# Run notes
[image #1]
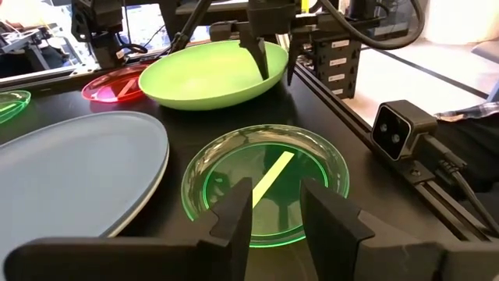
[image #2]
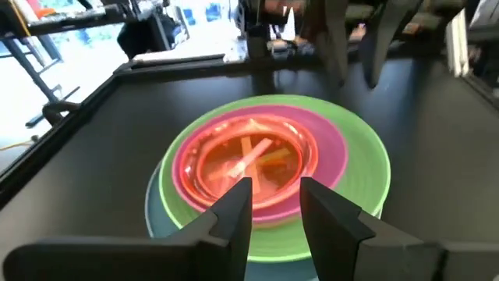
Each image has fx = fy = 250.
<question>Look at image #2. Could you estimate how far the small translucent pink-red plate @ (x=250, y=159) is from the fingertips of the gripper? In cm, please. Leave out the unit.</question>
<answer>20</answer>
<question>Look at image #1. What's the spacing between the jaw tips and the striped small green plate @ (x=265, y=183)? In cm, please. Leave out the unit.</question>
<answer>14</answer>
